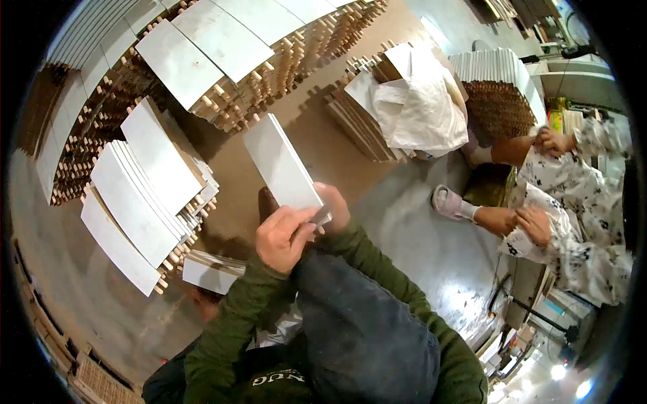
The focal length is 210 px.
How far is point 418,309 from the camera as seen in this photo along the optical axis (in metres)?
0.277

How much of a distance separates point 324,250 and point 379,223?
413 mm

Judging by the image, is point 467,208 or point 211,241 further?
point 467,208

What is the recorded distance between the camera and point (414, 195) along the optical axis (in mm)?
718

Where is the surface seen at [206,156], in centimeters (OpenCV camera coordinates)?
(-27.0, -11.5, 40.9)

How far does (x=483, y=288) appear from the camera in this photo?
1.147 meters

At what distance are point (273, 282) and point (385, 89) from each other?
0.363m

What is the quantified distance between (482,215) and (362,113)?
0.518m

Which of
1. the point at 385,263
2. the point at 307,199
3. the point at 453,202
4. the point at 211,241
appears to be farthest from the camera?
the point at 453,202

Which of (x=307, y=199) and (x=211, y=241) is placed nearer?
(x=307, y=199)

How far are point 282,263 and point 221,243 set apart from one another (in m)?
0.271

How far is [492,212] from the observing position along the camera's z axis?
1.668ft

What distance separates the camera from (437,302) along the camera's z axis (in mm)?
959

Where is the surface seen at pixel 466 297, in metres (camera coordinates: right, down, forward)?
(0.966, 0.621, 1.070)

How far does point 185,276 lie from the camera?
0.369 meters

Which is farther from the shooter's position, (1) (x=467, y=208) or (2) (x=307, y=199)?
(1) (x=467, y=208)

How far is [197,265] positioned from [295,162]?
0.324 m

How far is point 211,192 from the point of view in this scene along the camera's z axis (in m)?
0.302

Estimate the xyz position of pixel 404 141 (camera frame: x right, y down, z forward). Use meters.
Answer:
(0.146, -0.119, 0.348)

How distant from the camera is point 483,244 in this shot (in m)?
0.950

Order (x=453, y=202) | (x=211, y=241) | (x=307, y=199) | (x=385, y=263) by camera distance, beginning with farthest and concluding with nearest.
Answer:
(x=453, y=202) → (x=211, y=241) → (x=385, y=263) → (x=307, y=199)

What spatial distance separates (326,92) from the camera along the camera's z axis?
0.444 meters

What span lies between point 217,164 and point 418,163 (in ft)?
2.105
